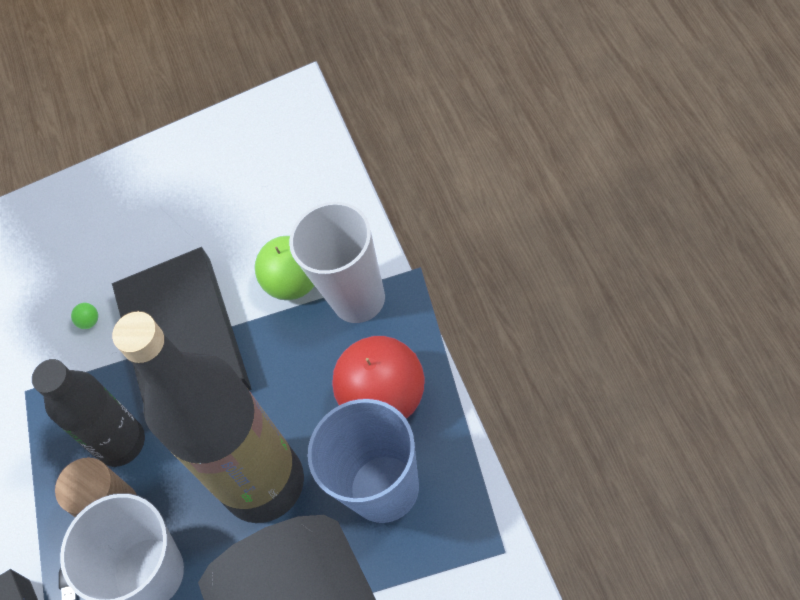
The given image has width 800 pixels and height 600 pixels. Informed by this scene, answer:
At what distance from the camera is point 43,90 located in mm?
2389

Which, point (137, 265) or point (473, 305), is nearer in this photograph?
point (137, 265)

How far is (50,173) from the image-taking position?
7.502 ft

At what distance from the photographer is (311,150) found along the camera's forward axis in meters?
1.229

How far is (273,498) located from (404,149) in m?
1.228

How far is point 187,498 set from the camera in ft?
3.522

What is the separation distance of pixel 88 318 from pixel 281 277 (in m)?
0.202

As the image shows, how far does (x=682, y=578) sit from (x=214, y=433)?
103.5cm

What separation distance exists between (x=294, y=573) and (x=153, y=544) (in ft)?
1.703

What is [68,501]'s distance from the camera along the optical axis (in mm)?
1023

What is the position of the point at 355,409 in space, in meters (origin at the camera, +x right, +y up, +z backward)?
(-0.036, -0.089, -0.987)

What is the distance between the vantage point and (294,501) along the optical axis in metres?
1.049

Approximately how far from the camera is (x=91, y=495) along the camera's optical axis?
1.022 m

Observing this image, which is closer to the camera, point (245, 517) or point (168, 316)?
point (245, 517)

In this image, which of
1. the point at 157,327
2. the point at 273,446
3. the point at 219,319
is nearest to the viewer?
the point at 157,327

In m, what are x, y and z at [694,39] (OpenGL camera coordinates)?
(0.524, 0.464, -2.151)

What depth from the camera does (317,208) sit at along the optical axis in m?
1.052

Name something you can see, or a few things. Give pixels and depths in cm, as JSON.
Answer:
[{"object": "ball", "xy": [84, 315], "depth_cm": 115.9}, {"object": "bottle", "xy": [212, 423], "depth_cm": 88.2}]
